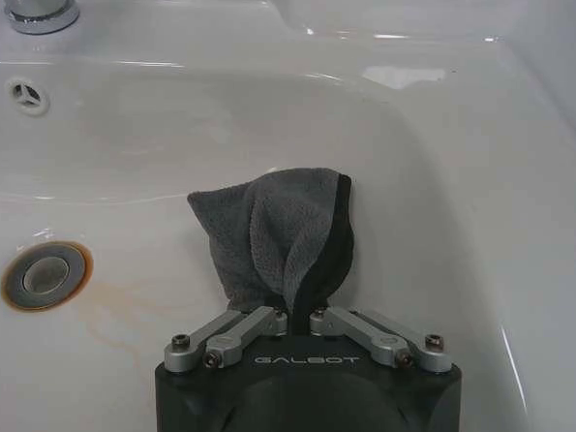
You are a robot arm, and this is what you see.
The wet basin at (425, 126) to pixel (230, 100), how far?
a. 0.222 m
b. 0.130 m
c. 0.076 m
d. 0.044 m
b
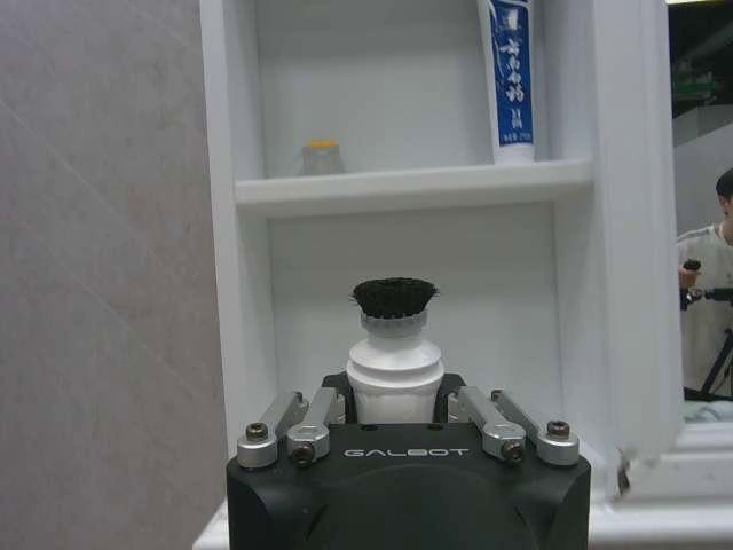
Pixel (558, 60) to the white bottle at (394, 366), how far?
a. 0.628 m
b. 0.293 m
b
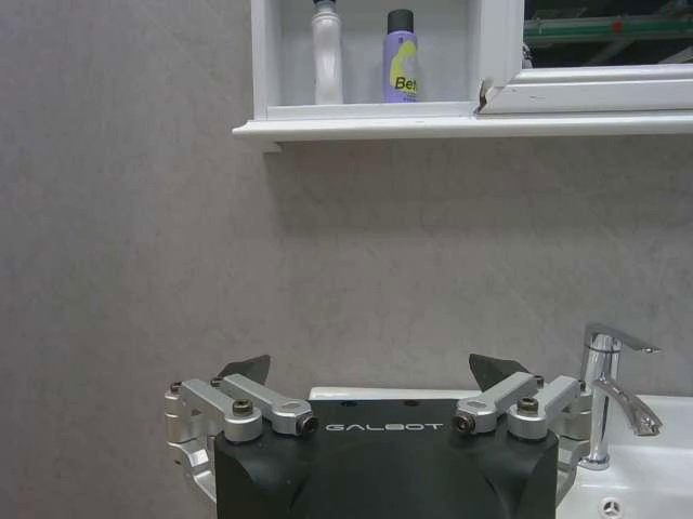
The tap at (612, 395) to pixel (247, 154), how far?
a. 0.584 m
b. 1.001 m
a
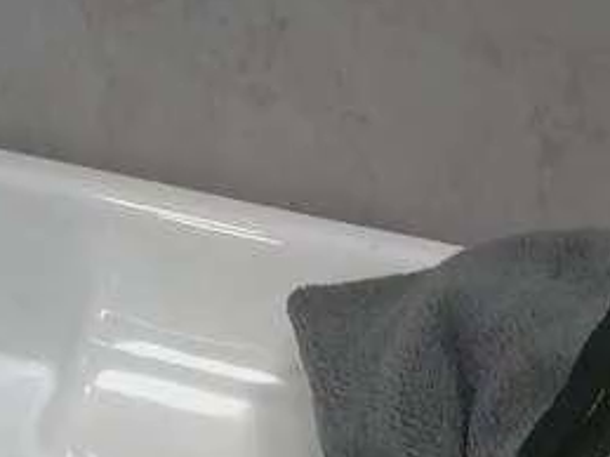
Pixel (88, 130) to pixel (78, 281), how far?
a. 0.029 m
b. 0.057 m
b
